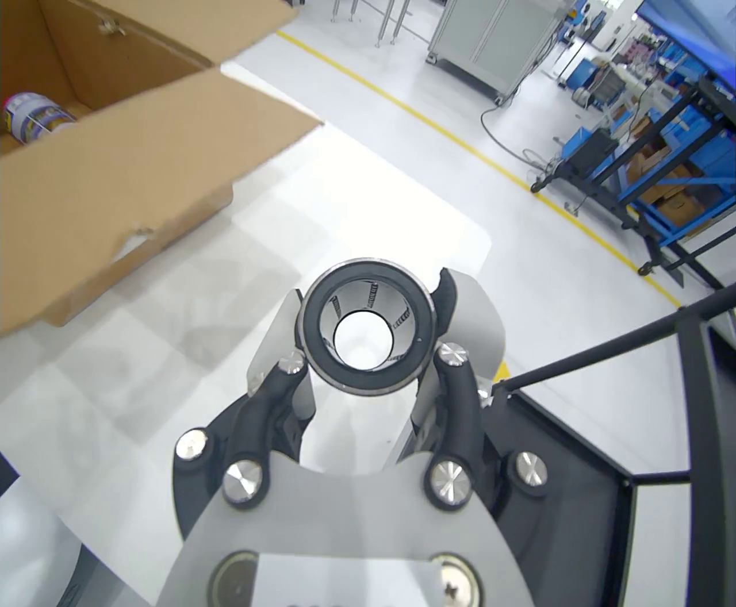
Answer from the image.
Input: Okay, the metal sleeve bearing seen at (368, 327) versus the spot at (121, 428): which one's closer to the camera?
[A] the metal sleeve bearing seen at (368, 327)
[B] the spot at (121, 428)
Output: B
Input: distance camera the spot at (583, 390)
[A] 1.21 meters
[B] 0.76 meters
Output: A
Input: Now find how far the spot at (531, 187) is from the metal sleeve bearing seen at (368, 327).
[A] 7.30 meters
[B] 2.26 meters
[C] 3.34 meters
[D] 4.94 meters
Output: B
